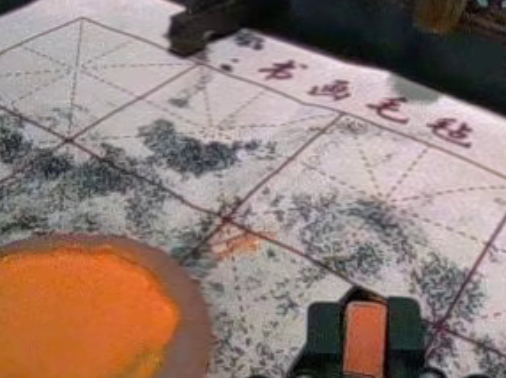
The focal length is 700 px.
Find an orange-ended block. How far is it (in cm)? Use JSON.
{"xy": [365, 318], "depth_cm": 16.1}
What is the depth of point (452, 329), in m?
0.256
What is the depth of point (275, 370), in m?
0.238
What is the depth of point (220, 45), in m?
0.432
